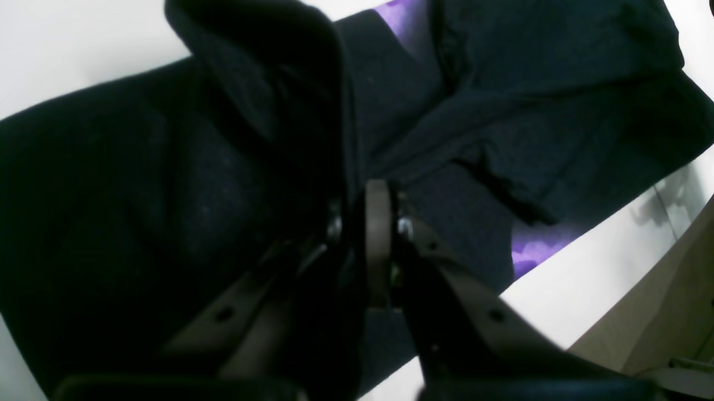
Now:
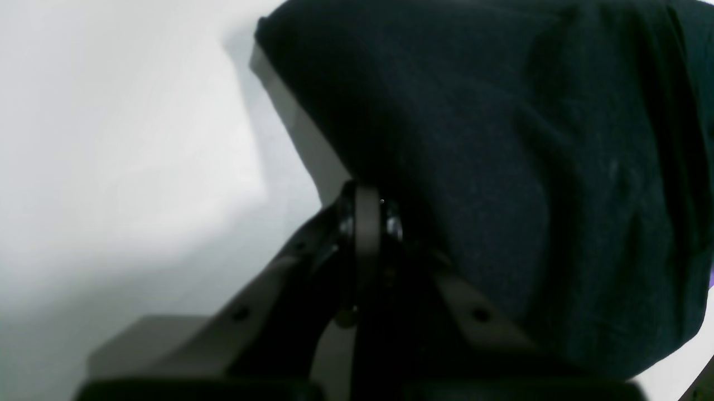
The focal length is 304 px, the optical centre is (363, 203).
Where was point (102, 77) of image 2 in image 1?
out of view
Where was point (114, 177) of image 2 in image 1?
out of view
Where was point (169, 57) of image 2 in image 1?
out of view
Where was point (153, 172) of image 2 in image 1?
out of view
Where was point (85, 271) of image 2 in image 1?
out of view
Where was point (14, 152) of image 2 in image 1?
out of view
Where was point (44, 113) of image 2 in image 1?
out of view
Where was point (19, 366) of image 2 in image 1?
out of view
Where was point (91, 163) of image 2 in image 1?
out of view
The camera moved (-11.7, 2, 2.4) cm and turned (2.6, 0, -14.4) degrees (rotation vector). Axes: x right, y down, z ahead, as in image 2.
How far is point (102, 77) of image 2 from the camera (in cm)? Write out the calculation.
In image 1: out of view, so can't triangulate
Estimated depth ≈ 10.0 cm
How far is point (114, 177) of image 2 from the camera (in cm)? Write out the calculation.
In image 1: out of view, so can't triangulate
Estimated depth ≈ 10.0 cm
